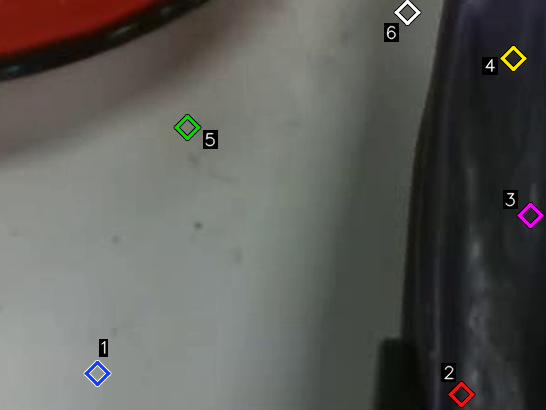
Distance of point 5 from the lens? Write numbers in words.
two hundred fifty-five millimetres
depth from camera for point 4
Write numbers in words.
one hundred seventy-two millimetres
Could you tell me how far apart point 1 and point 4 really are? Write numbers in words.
one hundred twenty millimetres
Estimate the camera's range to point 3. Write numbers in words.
one hundred sixty-five millimetres
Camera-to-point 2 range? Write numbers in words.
one hundred fifty-eight millimetres
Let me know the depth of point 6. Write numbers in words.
two hundred fifty-six millimetres
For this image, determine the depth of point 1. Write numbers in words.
two hundred forty-six millimetres
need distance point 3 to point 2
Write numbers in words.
twenty-nine millimetres
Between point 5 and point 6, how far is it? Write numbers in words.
fifty-seven millimetres
